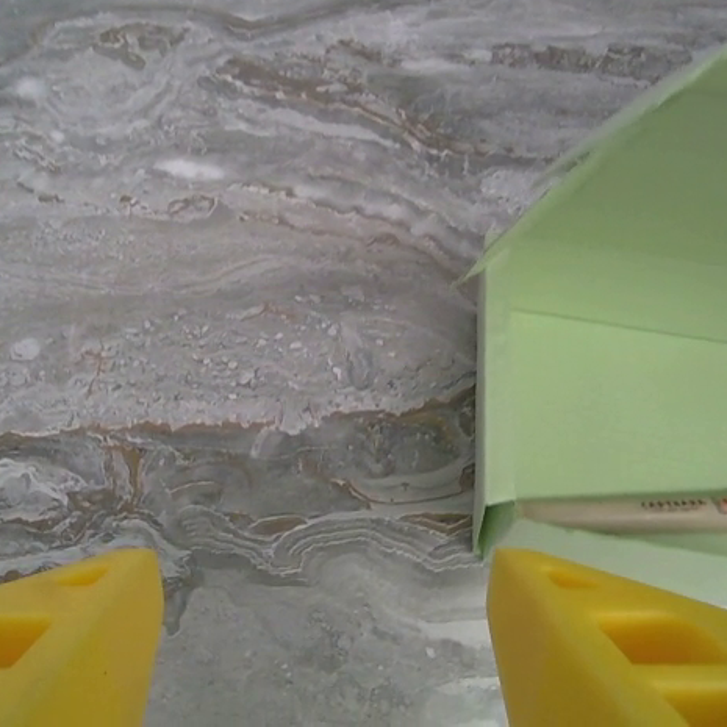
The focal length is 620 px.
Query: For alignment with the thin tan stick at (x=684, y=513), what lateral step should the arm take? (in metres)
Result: Probably 0.115 m to the right.
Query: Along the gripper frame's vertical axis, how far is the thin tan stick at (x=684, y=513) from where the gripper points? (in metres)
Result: It's 0.058 m down.
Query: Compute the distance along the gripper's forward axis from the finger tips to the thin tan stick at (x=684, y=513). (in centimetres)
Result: Approx. 8.5 cm.
